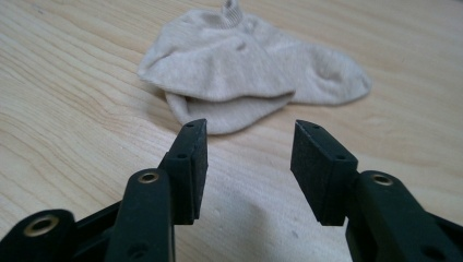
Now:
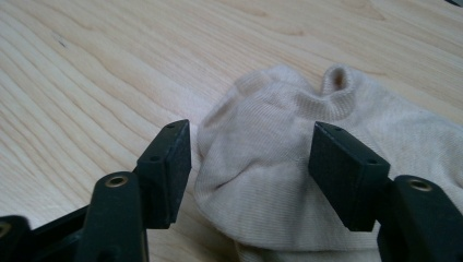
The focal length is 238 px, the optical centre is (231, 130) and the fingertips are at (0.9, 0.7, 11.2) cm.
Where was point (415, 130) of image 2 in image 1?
[293, 48]
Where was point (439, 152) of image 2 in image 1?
[309, 59]
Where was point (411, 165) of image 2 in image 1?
[291, 68]
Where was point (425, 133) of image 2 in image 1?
[299, 49]
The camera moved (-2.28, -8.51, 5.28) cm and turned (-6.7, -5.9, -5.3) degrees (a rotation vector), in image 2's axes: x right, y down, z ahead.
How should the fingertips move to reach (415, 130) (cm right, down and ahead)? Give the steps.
In image 1: (293, 48)
Lens distortion: small
With the camera's turn undone = (293, 48) rotated by (6.7, 5.9, 5.3) degrees = (333, 20)
Shift in y = 20 - 130 = -110 px
Pixels from centre = 20 - 130 = -110 px
Depth = (focal length · move down - pixels from centre · move ahead) / shift = (238 · (-8.51) - (-110) · 5.28) / (-110) = (-2025.38 - (-580.8)) / (-110) = -1444.58 / (-110) = 13.1 cm
Right of the camera = (x - centre x) · depth / focal length = (415 - 231) · 13.1 / 238 = 10.1 cm
Down from the camera = (y - centre y) · depth / focal length = (130 - 130) · 13.1 / 238 = 0.0 cm
From the fingertips = (right, down, depth) - fingertips = (10.1, 0.0, 13.1) - (0.9, 0.7, 11.2) = (9.2, -0.7, 1.9) cm
Would the fingertips close on that exact spot? no
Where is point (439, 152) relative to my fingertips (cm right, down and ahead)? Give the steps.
In image 1: (309, 59)
Lens distortion: small
With the camera's turn undone = (309, 59) rotated by (6.7, 5.9, 5.3) degrees = (349, 33)
Shift in y = 33 - 152 = -119 px
Pixels from centre = 33 - 130 = -97 px
Depth = (focal length · move down - pixels from centre · move ahead) / shift = (238 · (-8.51) - (-97) · 5.28) / (-119) = (-2025.38 - (-512.16)) / (-119) = -1513.22 / (-119) = 12.7 cm
Right of the camera = (x - centre x) · depth / focal length = (439 - 231) · 12.7 / 238 = 11.1 cm
Down from the camera = (y - centre y) · depth / focal length = (152 - 130) · 12.7 / 238 = 1.2 cm
From the fingertips = (right, down, depth) - fingertips = (11.1, 1.2, 12.7) - (0.9, 0.7, 11.2) = (10.2, 0.5, 1.5) cm
Would the fingertips close on that exact spot? no
